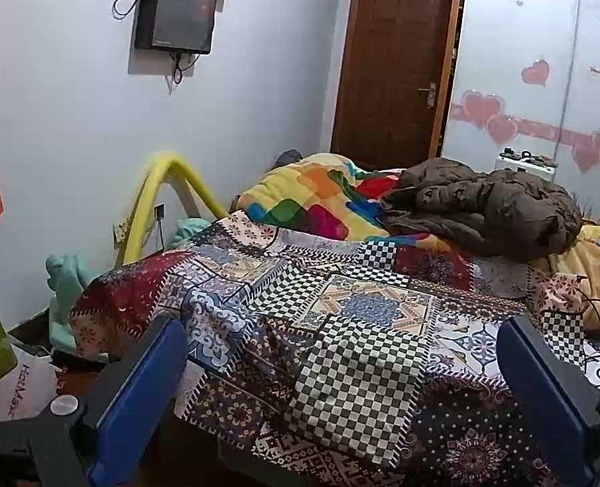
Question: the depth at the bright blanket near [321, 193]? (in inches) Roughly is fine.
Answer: 50 in.

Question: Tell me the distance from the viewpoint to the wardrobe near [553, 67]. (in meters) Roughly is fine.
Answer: 2.07 m.

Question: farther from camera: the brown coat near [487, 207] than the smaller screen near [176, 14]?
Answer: No.

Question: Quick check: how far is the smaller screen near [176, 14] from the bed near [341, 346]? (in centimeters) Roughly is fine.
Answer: 137 cm.

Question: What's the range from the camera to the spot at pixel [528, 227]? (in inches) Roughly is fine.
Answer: 33 in.

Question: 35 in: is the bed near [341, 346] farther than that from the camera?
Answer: No.

